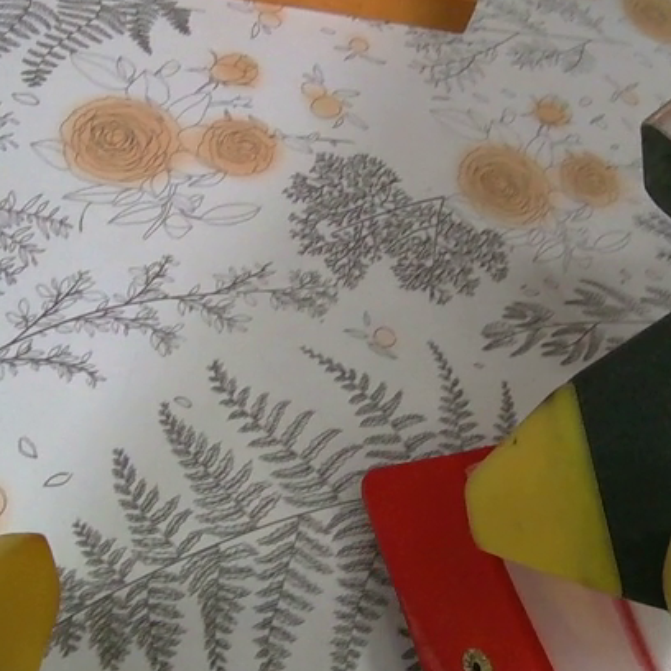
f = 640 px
The gripper needs to line up with the red cover at (x=461, y=602); what side-to-side move does that take? Answer in inches. Just the number. Count right as positive. Answer: +1.1
If I want the jaws centered on the red cover at (x=461, y=602) vertically in the wrist view, how far up or down do I go? Answer in inches. Just the number. Use signs: + is up. Answer: -2.5
Is the red cover at (x=461, y=602) still farther away than 0.9 in along the line the tool tip is pointing? Answer: yes
